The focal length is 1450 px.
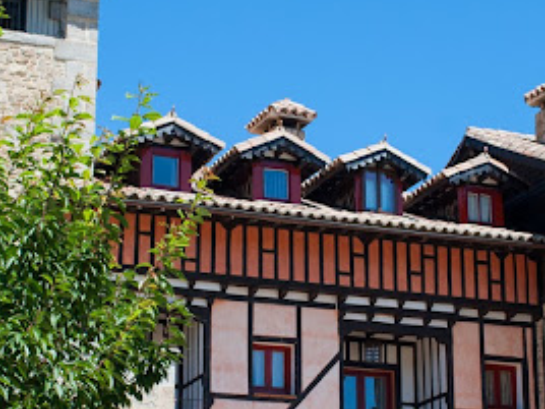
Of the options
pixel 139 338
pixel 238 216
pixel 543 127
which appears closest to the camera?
pixel 139 338

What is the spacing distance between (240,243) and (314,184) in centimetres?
256

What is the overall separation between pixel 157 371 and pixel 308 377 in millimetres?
11588

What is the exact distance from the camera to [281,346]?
21.8 metres

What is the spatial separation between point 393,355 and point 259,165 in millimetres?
3865

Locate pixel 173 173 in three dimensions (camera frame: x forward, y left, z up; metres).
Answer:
(22.18, 1.51, 0.46)

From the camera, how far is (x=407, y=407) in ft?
76.3

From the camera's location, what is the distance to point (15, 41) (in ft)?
63.2

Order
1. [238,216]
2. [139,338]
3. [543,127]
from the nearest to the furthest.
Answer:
[139,338] < [238,216] < [543,127]

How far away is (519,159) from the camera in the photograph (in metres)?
24.1

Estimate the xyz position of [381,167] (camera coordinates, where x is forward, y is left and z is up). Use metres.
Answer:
(23.04, -1.73, 0.58)

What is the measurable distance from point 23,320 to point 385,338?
579 inches

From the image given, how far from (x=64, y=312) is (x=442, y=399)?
549 inches

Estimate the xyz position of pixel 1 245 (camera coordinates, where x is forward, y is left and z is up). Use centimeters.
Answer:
(942, 176, -26)

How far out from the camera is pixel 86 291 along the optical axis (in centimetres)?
986

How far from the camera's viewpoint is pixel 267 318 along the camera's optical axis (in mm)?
21760

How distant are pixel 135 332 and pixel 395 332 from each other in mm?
12596

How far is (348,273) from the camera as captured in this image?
22196mm

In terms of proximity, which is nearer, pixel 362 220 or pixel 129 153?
pixel 129 153

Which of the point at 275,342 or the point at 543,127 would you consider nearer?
the point at 275,342

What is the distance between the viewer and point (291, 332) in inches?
859

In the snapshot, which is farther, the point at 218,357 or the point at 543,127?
the point at 543,127

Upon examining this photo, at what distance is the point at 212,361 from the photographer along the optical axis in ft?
69.7
